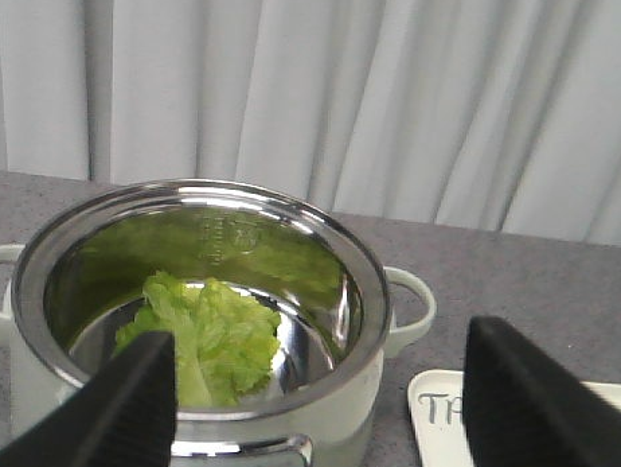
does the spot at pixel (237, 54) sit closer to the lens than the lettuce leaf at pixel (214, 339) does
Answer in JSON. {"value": false}
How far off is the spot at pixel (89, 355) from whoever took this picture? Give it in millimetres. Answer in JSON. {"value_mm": 467}
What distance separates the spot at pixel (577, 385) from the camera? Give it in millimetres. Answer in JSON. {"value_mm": 95}
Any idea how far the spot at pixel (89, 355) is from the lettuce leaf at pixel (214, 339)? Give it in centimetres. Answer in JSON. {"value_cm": 8.6}
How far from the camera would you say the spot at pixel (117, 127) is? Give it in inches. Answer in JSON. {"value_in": 28.5}
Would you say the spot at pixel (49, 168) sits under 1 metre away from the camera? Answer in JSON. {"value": true}
